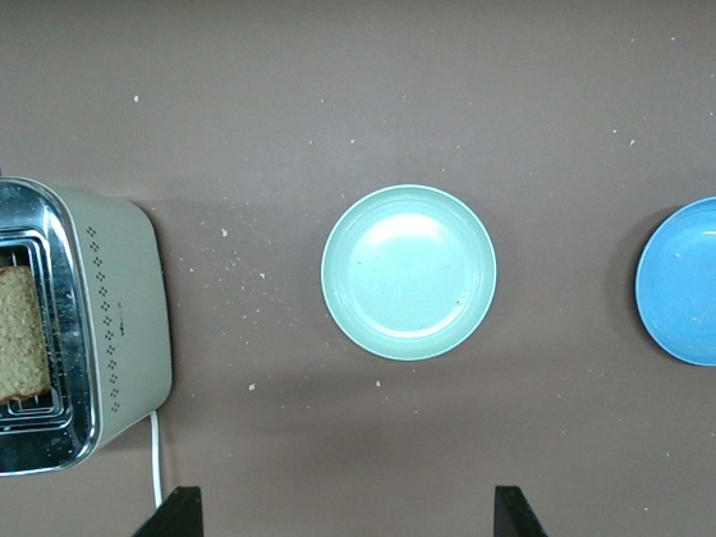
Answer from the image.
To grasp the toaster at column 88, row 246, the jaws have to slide left.
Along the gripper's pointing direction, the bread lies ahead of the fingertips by 23 cm.
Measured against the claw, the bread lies left.
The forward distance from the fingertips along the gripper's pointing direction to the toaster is 27 cm.
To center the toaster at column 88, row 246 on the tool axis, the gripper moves 24 cm left and 9 cm up.
